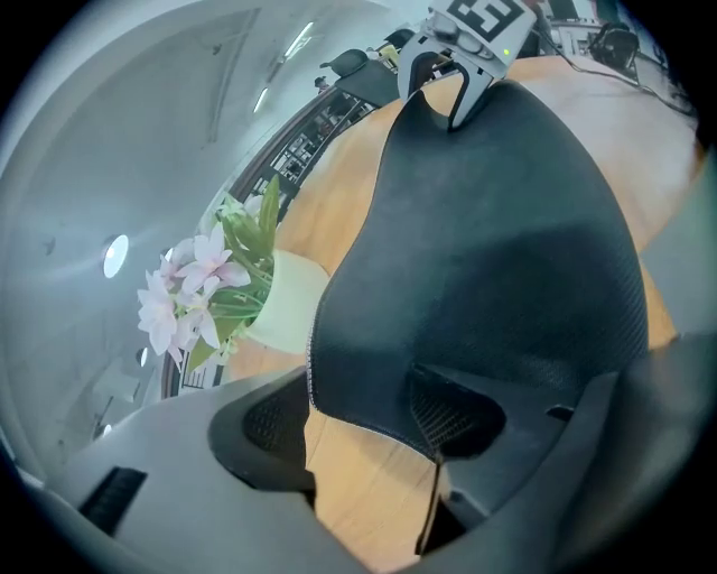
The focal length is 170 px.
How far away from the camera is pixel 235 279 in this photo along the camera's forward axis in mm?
128

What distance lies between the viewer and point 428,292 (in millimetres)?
110

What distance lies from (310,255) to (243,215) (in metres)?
0.150

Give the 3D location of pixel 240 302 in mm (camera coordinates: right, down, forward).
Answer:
(-110, 17, 139)

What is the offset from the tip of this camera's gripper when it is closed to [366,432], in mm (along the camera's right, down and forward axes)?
(0, 69, 3)

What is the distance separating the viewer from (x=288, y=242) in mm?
404

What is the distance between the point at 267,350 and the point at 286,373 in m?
0.244

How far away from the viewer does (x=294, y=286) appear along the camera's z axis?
162 mm

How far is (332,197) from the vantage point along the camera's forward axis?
335 millimetres

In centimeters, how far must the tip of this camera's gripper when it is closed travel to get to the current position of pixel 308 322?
8.2

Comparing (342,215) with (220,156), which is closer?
(342,215)

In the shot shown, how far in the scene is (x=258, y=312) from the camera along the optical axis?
15.2 cm

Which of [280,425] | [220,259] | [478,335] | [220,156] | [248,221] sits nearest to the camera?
[280,425]

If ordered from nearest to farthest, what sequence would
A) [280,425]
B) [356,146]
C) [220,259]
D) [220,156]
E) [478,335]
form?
[280,425]
[478,335]
[220,259]
[356,146]
[220,156]

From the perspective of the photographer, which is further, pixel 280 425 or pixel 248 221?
pixel 248 221

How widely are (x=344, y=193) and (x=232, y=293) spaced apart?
268 millimetres

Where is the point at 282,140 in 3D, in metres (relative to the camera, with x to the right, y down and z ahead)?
(-0.362, -0.695, 0.635)

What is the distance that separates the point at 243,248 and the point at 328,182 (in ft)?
1.138

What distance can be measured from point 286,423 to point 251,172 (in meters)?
0.857

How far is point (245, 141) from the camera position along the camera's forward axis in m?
3.615

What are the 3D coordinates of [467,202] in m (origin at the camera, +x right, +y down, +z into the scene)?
(0.088, -0.065, 0.114)

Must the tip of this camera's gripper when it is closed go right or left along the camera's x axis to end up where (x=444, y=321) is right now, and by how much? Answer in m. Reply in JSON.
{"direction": "right", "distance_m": 0.048}

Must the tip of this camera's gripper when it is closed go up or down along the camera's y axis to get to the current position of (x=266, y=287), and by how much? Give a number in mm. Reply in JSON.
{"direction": "up", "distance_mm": 50}

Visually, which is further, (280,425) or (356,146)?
(356,146)

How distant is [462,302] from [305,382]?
104 millimetres

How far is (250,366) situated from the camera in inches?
11.59

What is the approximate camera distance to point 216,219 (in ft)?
0.406
